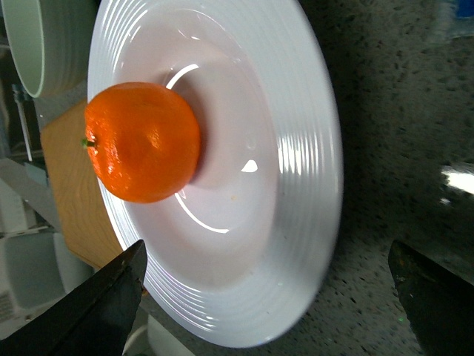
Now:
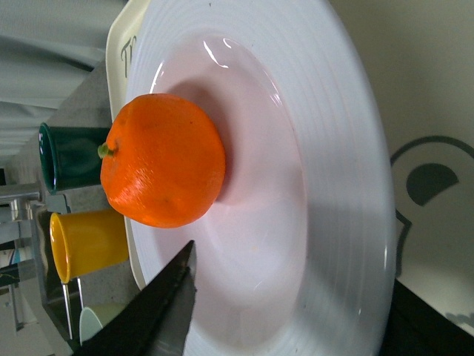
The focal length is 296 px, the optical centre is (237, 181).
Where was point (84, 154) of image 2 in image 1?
out of view
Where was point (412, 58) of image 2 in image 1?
out of view
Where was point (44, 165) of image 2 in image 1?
out of view
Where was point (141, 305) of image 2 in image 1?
on the gripper
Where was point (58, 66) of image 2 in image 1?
out of view
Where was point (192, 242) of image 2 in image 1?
on the gripper
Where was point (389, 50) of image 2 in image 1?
out of view
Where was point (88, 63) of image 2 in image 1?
out of view
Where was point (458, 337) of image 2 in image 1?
on the gripper
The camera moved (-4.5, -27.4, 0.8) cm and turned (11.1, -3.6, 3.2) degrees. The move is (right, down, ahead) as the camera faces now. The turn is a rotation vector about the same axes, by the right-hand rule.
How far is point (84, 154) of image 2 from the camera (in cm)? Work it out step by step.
Match in image 1: out of view, so can't triangulate
Depth by eye: about 30.7 cm
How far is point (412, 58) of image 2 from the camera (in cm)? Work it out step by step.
Match in image 1: out of view, so can't triangulate
Depth by eye: about 10.1 cm
